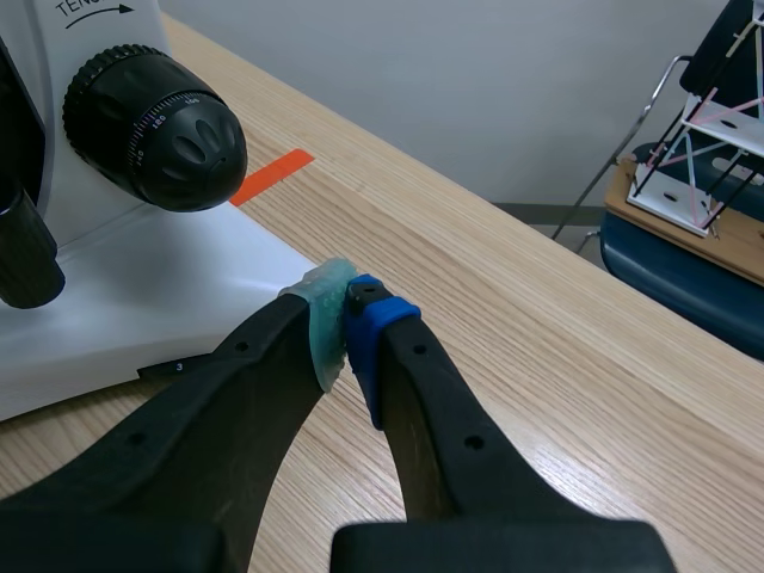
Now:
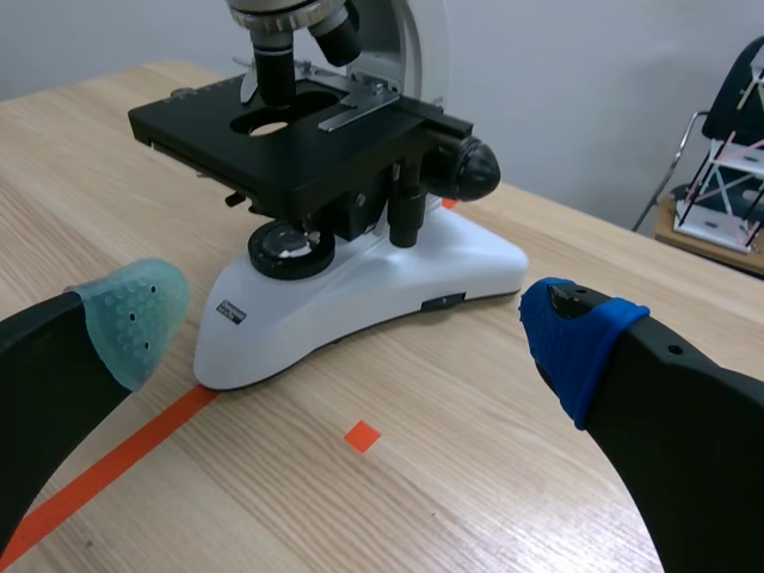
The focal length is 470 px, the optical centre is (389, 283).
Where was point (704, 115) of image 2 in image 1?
[687, 60]
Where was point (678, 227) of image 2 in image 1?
[633, 197]
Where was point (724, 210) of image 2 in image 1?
[687, 182]
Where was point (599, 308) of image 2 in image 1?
on the gripper
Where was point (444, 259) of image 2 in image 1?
[173, 303]
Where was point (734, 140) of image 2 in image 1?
[714, 98]
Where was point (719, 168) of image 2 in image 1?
[689, 132]
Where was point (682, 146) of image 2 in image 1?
[654, 97]
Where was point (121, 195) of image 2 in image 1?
out of view
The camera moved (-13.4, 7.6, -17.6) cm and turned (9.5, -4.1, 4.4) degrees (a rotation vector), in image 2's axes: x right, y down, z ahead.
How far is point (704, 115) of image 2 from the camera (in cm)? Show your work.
Match in image 1: (687, 60)
Lens distortion: small
With the camera's turn undone = (687, 60) rotated by (-9.5, 4.1, -4.4) degrees = (699, 119)
Disparity in x = 699 − 704 = -5 px, too small to triangulate
Depth by eye ≈ 122.6 cm
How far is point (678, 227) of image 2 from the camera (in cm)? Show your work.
Match in image 1: (633, 197)
Lens distortion: small
With the camera's turn undone = (633, 197) rotated by (-9.5, 4.1, -4.4) degrees = (667, 254)
Disparity in y = 254 − 227 = 27 px
Pixels from centre = 254 − 283 = -29 px
Depth = (focal length × move down − pixels from centre × move ahead) / disparity = (470 × 7.6 − (-29) × (-17.6)) / 27 = (3572 − 510.4) / 27 = 3061.6 / 27 = 113.4 cm
